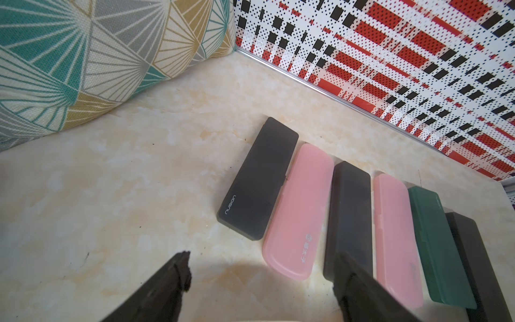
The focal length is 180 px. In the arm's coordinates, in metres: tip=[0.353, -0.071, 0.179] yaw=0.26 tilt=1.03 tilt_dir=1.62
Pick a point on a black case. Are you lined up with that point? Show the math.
Black case: pixel (249, 200)
Going straight down, the gripper lands at: (217, 267)
Offset right in the picture ≈ 0.033 m
Offset up in the picture ≈ 0.077 m
Picture right, in the arm's axes = (cos(yaw), sin(yaw)) = (cos(0.26), sin(0.26)) = (0.966, 0.257)
Picture up, in the arm's axes = (-sin(yaw), cos(yaw)) = (-0.257, 0.966)
Move = offset right × picture right + offset up × picture up = 0.033 × (0.966, 0.257) + 0.077 × (-0.257, 0.966) = (0.012, 0.083) m
New position = tip + move = (0.353, -0.071) + (0.012, 0.083) = (0.365, 0.012) m
Distance to move = √(0.012² + 0.083²) = 0.084 m
Lined up (within 0.02 m)? 0.084 ≥ 0.02, so no
